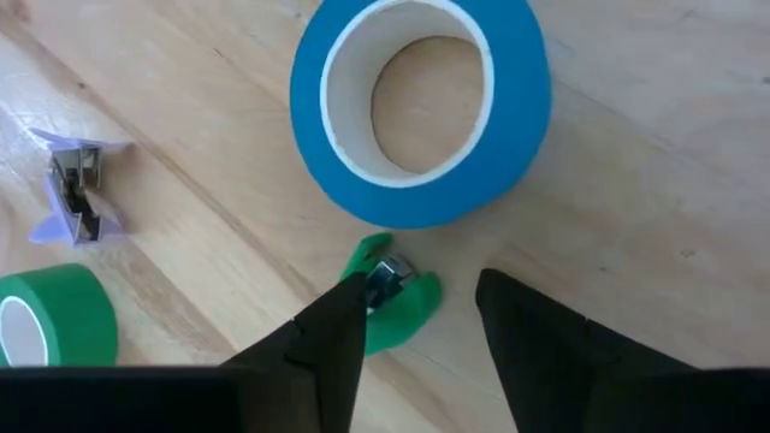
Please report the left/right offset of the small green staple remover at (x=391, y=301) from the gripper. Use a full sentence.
In the left-right direction, the small green staple remover at (x=391, y=301) is displaced from the claw by 0.4 in left.

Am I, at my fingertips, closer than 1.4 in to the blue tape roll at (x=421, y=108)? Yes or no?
no

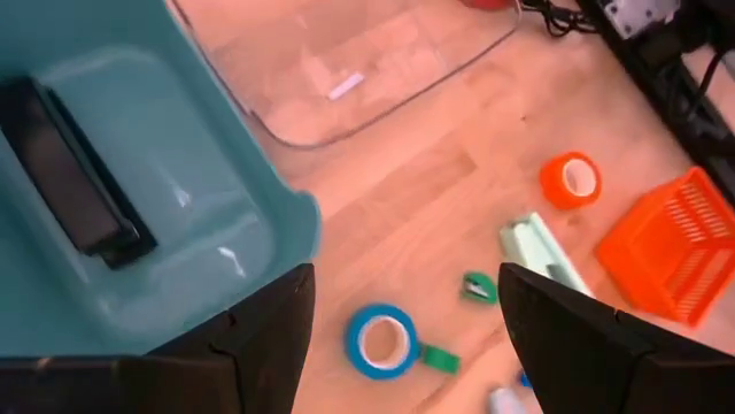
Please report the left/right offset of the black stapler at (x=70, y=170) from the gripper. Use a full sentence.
In the left-right direction, the black stapler at (x=70, y=170) is displaced from the claw by 8.3 in left.

